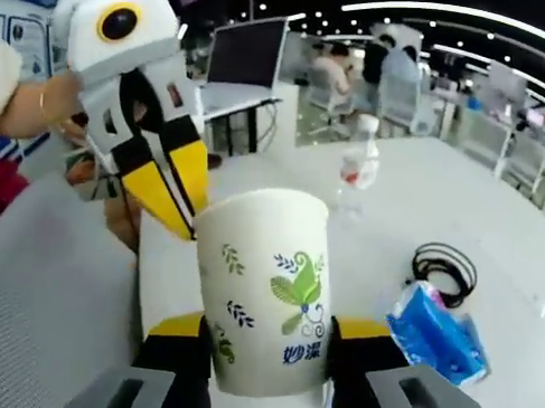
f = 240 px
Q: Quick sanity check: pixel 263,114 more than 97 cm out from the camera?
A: yes
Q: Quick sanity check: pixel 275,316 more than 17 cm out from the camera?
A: no
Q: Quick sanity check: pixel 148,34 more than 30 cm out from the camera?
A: no
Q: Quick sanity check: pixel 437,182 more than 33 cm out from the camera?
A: yes
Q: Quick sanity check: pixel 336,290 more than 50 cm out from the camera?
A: no
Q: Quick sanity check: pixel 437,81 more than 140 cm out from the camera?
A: yes
